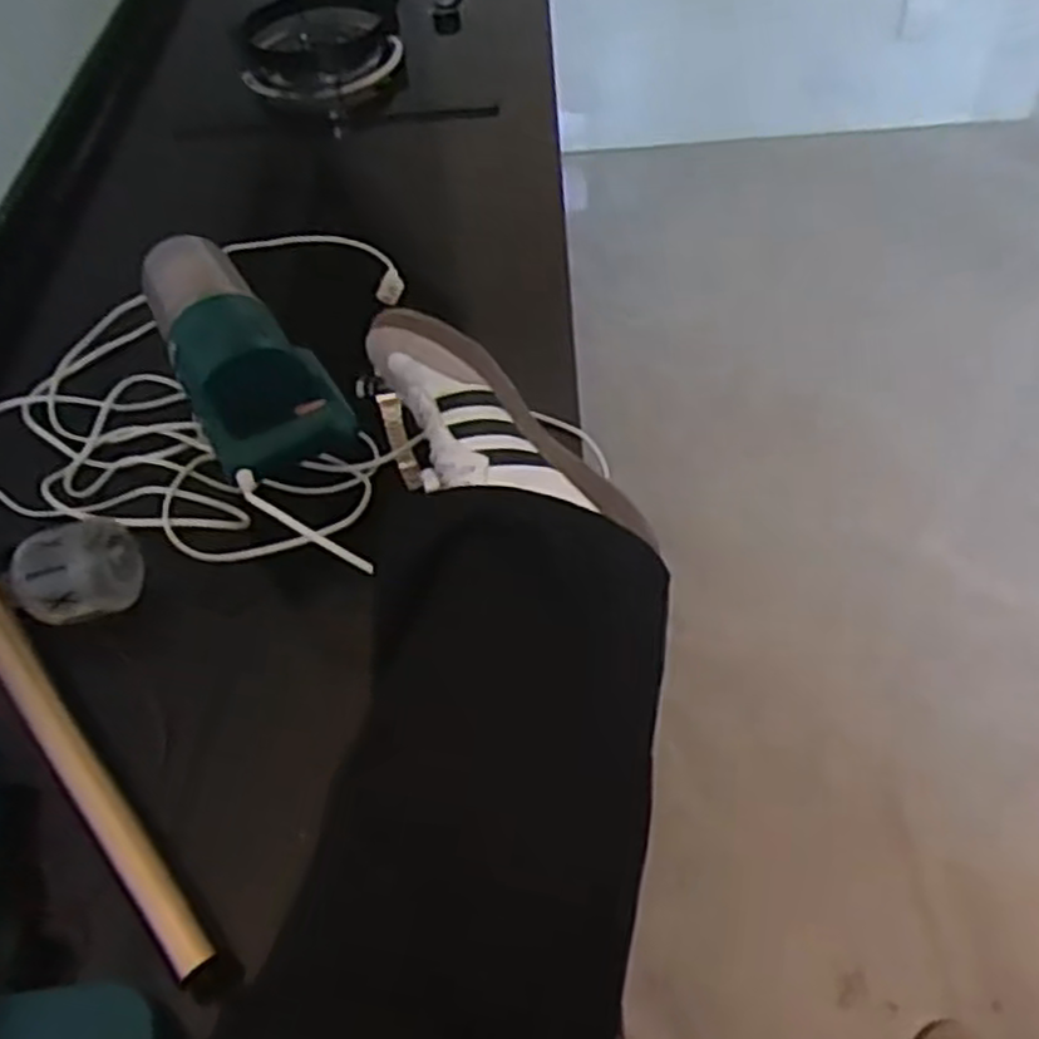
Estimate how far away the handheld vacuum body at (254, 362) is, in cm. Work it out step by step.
Edge pixels: (185, 236), (298, 464)
True size ≈ 21.5 cm
Size in pixels = √((298 − 185)² + (464 − 236)²) = 254 px
Focal length ≈ 960 px
Depth = focal length × true size ÷ size in pixels = 960 × 21.5 ÷ 254 = 81.3 cm
